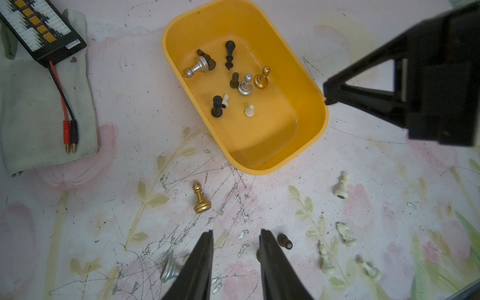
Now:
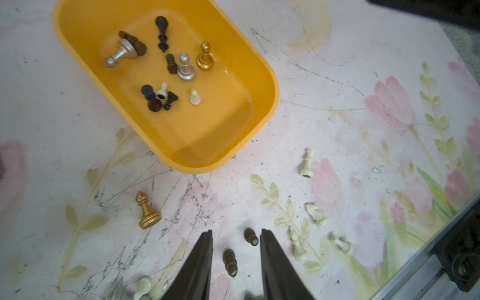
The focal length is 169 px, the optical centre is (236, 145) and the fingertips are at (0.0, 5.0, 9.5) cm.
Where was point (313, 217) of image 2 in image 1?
[343, 236]
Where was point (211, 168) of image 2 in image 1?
[260, 172]
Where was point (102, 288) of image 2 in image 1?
[157, 256]
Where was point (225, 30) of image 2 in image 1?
[286, 59]
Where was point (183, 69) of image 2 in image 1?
[243, 86]
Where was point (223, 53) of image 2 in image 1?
[278, 77]
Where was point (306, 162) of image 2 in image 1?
[342, 184]
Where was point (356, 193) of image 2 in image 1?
[387, 223]
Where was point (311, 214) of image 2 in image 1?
[341, 233]
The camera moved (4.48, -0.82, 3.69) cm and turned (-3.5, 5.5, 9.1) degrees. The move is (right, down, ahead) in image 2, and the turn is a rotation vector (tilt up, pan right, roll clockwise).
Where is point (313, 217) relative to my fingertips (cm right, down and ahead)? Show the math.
In image 1: (343, 236)
Lens distortion: small
With the camera's turn undone = (343, 236) rotated by (3.5, -5.5, -9.1) degrees = (330, 203)
Disparity in x = 330 - 313 = 17 px
Pixels from centre = 330 - 236 = 94 px
Depth = (focal length * move right - pixels from centre * move ahead) / disparity = (169 * 4.48 - 94 * 3.69) / 17 = (757.12 - 346.86) / 17 = 410.26 / 17 = 24.1 cm
Right of the camera: about 11.0 cm
Down from the camera: about 9.6 cm
Offset = (right, down, depth) - fingertips = (11.0, 9.6, 24.1) - (0.0, 5.0, 9.5) = (11.0, 4.6, 14.6) cm
Is that point where the fingertips would close? no
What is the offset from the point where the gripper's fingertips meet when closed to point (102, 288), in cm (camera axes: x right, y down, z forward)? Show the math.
In image 1: (157, 256)
Lens distortion: small
With the camera's turn undone = (157, 256) rotated by (3.5, -5.5, -9.1) degrees = (158, 259)
Disparity in x = 158 - 102 = 56 px
Pixels from centre = 158 - 236 = -78 px
Depth = (focal length * move right - pixels from centre * move ahead) / disparity = (169 * 4.48 - (-78) * 3.69) / 56 = (757.12 - (-287.82)) / 56 = 1044.94 / 56 = 18.7 cm
Right of the camera: about -14.9 cm
Down from the camera: about 15.0 cm
Offset = (right, down, depth) - fingertips = (-14.9, 15.0, 18.7) - (0.0, 5.0, 9.5) = (-14.9, 10.0, 9.2) cm
Is that point where the fingertips would close? no
